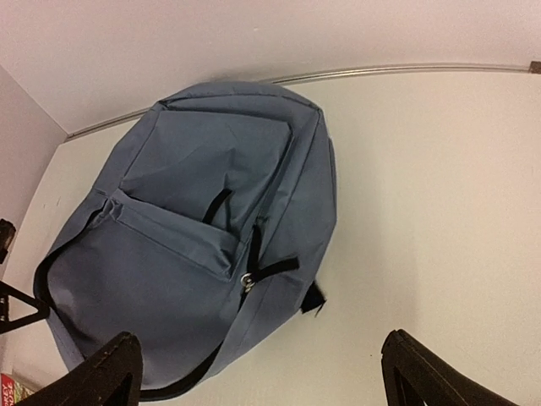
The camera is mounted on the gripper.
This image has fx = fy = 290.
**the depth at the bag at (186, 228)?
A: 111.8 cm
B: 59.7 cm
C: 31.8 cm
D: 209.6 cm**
C: 31.8 cm

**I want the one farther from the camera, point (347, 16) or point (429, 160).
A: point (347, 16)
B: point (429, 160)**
A: point (347, 16)

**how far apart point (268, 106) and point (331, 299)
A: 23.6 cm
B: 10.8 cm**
A: 23.6 cm

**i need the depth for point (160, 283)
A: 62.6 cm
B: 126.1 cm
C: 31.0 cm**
C: 31.0 cm

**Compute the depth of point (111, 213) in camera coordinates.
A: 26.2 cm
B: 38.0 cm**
B: 38.0 cm

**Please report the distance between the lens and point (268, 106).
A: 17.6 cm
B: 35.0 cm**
B: 35.0 cm

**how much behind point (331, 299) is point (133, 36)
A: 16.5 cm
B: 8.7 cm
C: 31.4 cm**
A: 16.5 cm

